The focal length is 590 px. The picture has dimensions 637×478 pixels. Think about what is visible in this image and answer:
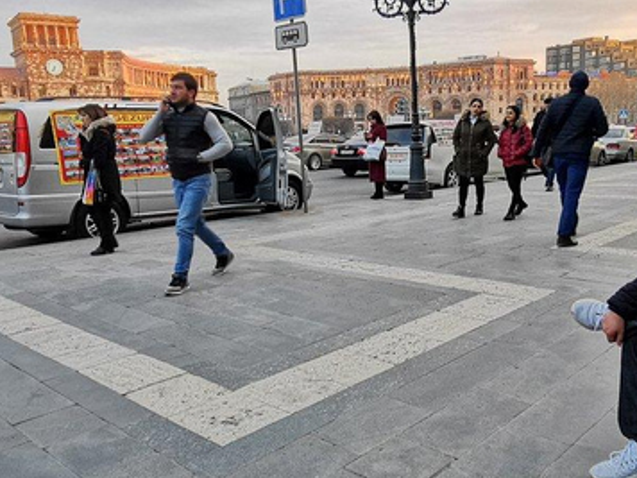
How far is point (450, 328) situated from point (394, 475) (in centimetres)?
179

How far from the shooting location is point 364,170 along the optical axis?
2019cm

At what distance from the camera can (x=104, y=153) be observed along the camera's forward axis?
726 centimetres

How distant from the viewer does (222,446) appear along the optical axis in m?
2.76

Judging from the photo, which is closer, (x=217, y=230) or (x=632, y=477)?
(x=632, y=477)

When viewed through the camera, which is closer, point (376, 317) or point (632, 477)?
point (632, 477)

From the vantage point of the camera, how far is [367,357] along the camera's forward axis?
3697 mm

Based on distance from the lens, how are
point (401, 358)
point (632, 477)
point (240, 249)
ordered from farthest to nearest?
point (240, 249), point (401, 358), point (632, 477)

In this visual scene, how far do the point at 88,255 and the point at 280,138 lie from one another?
366cm

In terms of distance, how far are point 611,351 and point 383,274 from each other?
2.37 meters

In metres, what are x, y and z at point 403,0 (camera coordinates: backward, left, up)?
(-11.74, -1.76, 4.93)

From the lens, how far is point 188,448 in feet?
9.04

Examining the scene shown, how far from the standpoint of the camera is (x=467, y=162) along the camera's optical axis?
875 cm

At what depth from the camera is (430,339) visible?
3954 mm

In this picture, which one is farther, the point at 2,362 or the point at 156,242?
the point at 156,242

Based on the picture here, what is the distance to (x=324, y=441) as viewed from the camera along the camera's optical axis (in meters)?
2.77

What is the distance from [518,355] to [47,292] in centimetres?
410

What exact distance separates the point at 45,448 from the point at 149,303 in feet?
7.41

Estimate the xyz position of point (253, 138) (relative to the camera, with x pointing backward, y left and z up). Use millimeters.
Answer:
(-9670, 1055, 1681)

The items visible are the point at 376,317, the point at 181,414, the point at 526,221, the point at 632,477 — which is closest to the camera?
the point at 632,477

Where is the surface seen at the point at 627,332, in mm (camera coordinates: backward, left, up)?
(-2287, -1192, -348)

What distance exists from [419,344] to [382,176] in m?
8.88

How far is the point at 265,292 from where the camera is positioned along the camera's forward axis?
5.19m
